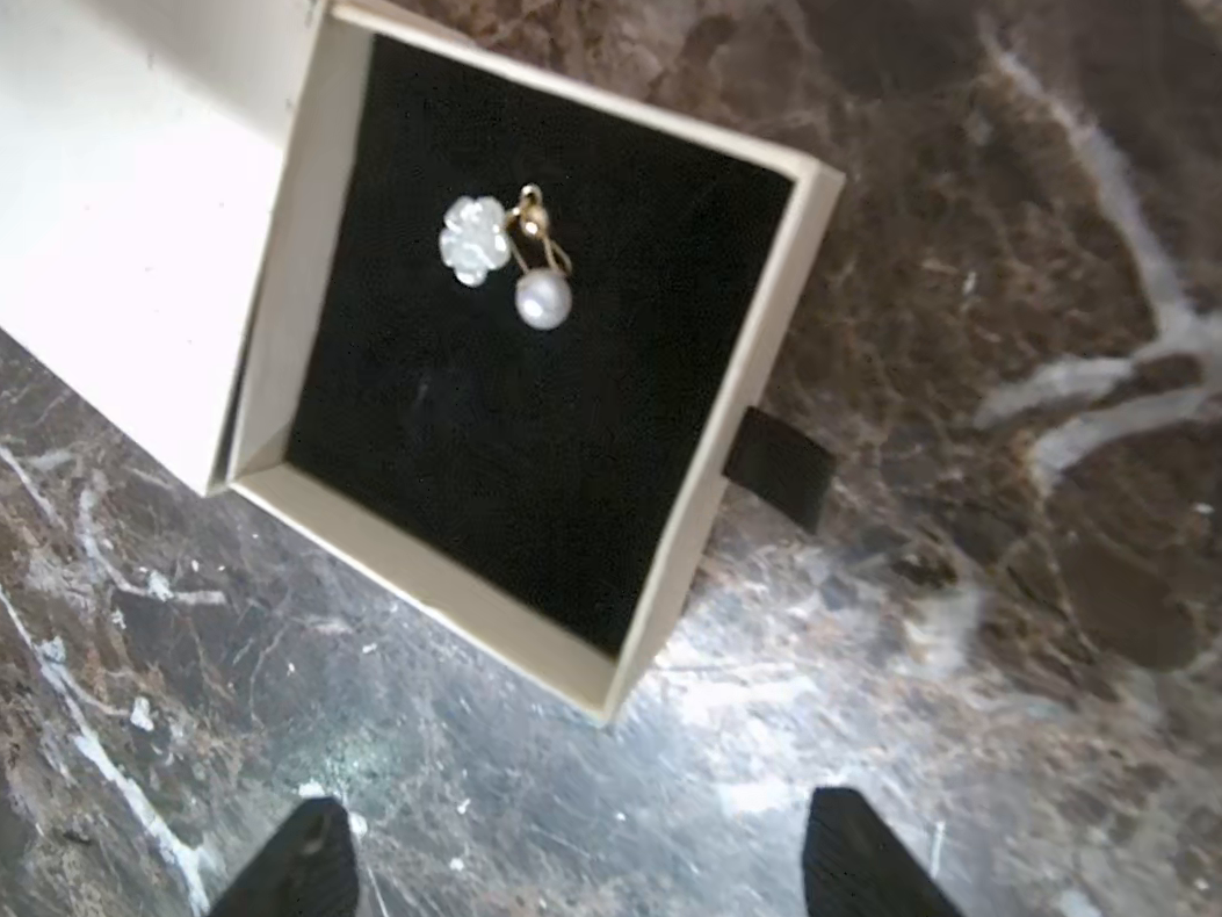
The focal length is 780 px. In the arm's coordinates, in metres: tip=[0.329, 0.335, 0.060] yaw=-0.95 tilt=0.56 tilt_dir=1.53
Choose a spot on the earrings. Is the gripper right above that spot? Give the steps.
Earrings: pixel (491, 250)
Where the gripper would land: (699, 671)
Error right in the image ≈ -0.027 m
Error up in the image ≈ 0.067 m
Image right, in the arm's axes = (cos(yaw), sin(yaw)) = (cos(-0.95), sin(-0.95)) = (0.582, -0.813)
Image up, in the arm's axes = (-sin(yaw), cos(yaw)) = (0.813, 0.582)
Move = error right * image right + error up * image up = -0.027 * (0.582, -0.813) + 0.067 * (0.813, 0.582) = (0.039, 0.061) m
Goal = tip + move = (0.329, 0.335) + (0.039, 0.061) = (0.368, 0.396) m
Length of the move = sqrt(0.039^2 + 0.061^2) = 0.072 m
Lined up (within 0.02 m)? 0.072 >= 0.02, so no
